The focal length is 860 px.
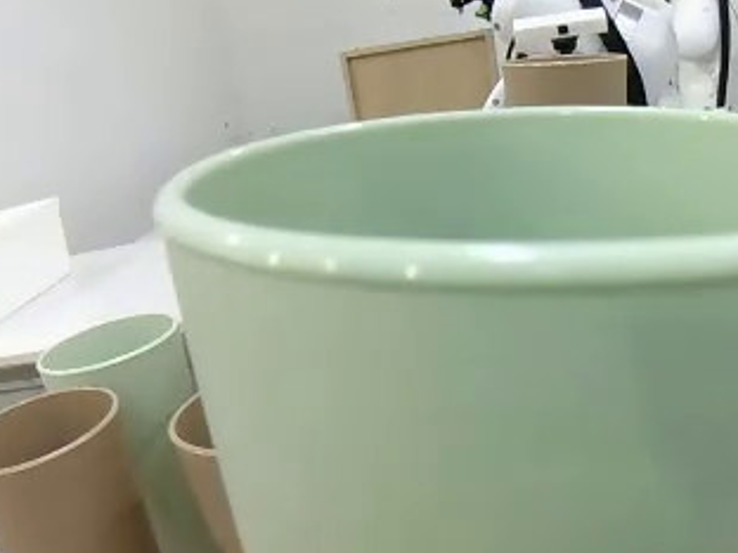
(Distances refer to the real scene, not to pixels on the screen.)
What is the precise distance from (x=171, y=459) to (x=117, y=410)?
0.115 meters

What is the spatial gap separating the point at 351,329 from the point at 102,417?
1.222 feet

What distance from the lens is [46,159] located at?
2197mm

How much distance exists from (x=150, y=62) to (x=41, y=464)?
273.3 cm

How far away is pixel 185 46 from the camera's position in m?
3.196

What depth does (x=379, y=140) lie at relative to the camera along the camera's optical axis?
11.1cm

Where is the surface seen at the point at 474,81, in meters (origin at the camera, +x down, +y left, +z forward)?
(-0.516, -0.268, 2.207)

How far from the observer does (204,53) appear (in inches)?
133.93

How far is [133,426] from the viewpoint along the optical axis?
46.5cm

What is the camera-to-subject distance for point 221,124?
346.7 centimetres

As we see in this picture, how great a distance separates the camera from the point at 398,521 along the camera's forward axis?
0.061 m

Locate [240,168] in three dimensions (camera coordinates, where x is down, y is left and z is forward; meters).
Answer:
(-0.012, 0.015, 0.095)

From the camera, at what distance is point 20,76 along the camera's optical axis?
2.096 metres

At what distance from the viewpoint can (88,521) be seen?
14.11 inches

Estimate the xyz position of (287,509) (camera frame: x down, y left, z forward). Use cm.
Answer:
(1.9, 0.7, 6.8)

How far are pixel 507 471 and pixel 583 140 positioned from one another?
7.1cm

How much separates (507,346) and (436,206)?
0.213ft

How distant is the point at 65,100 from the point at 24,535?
2.181 m
